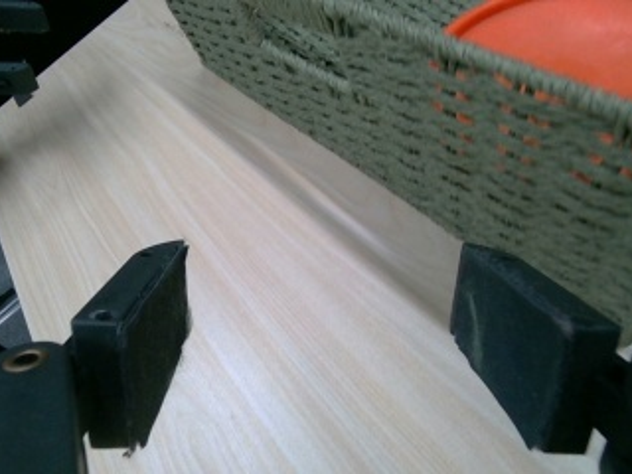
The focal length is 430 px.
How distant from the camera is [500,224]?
19.4 cm

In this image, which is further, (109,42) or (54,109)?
(109,42)

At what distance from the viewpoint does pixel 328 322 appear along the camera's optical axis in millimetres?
239

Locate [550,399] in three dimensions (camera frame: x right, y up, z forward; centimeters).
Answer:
(3.8, -2.7, 7.4)

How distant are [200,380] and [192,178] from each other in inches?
6.16

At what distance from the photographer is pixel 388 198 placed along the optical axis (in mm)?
265

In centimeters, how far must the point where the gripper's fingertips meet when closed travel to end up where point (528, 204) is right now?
10.2

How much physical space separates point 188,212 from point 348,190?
121 millimetres

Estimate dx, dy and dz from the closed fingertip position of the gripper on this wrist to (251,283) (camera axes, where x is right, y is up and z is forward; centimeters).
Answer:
(-3.9, -2.0, 15.3)

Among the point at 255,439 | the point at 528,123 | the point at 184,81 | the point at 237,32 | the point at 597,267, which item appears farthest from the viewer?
the point at 184,81

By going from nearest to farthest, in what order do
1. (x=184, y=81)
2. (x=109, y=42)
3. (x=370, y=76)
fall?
(x=370, y=76) < (x=184, y=81) < (x=109, y=42)

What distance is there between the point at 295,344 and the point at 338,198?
96 mm

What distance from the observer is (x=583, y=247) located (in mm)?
162

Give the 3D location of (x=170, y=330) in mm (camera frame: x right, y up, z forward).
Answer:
(-30, -19, 85)

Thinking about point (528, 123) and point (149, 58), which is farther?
point (149, 58)

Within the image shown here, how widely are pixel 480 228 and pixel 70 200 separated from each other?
0.337 m

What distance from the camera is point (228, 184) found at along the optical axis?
313mm

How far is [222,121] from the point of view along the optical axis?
0.349 metres

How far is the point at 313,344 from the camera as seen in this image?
0.235 metres

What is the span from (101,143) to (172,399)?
0.874 feet

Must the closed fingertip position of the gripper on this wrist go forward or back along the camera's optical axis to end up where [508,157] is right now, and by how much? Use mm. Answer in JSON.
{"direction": "forward", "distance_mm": 45}

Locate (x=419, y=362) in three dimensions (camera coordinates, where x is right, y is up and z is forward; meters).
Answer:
(0.050, -0.061, 0.215)

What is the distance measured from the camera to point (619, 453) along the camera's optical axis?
0.221 ft

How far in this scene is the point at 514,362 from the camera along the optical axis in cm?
8.3

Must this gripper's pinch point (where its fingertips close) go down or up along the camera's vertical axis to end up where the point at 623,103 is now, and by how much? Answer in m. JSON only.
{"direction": "up", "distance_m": 0.042}

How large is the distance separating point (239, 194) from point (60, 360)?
24.8 centimetres

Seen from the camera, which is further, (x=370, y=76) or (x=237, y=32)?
(x=237, y=32)
